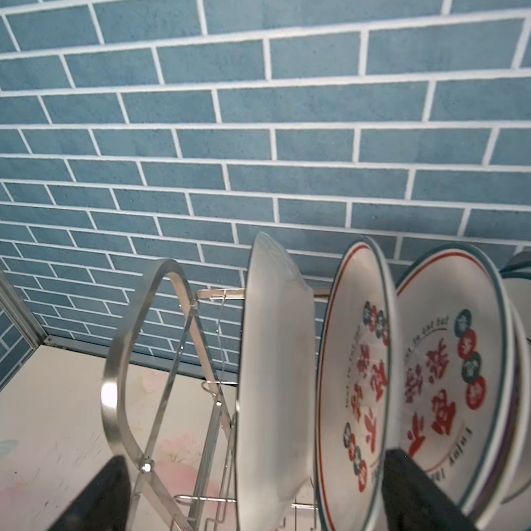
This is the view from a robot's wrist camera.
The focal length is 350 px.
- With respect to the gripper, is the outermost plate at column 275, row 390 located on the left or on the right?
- right
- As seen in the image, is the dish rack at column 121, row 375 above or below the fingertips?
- above
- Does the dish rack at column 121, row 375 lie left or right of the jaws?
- left
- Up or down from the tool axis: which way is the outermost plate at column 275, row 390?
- down
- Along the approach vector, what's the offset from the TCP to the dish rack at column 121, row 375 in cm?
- ~13.0cm
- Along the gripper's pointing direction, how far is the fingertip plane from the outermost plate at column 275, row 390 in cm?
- ~8.6cm
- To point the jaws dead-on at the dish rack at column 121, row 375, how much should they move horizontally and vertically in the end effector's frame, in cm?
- left 9.2cm / down 9.1cm
